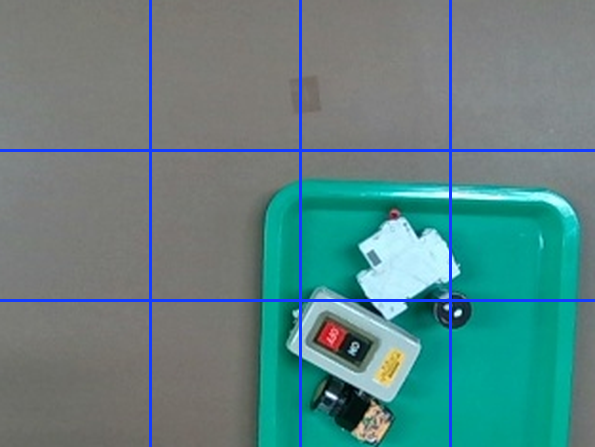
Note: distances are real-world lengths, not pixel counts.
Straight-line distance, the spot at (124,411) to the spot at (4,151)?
about 25 centimeters
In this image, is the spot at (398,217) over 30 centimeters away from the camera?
yes
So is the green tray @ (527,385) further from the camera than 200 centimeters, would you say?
no
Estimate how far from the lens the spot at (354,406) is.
about 61 centimeters
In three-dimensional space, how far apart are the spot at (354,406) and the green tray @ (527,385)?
about 16 centimeters
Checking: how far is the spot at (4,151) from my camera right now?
about 63 centimeters
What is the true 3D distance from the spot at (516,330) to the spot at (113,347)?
about 35 centimeters
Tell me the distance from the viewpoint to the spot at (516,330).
about 64 centimeters
